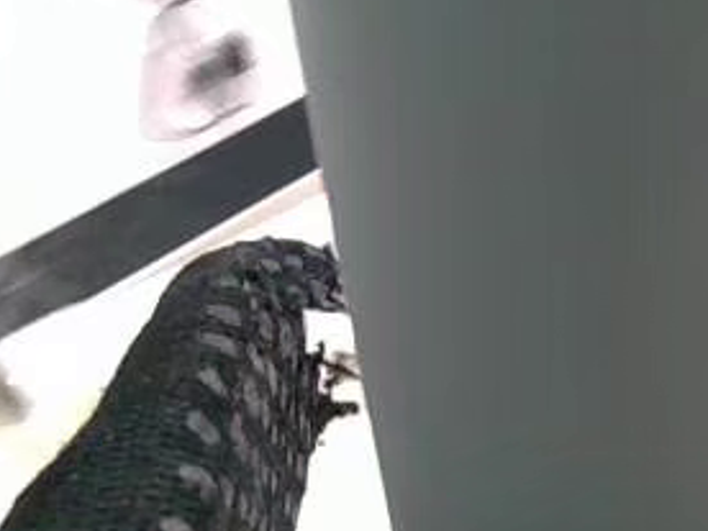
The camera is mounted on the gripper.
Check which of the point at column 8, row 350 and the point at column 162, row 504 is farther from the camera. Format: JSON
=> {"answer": "point at column 8, row 350"}
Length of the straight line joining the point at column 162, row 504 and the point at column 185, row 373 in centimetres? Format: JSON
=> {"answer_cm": 1.1}
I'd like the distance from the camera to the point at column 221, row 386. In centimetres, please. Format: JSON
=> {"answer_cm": 7.2}
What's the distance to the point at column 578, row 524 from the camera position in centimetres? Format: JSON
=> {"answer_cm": 5.6}
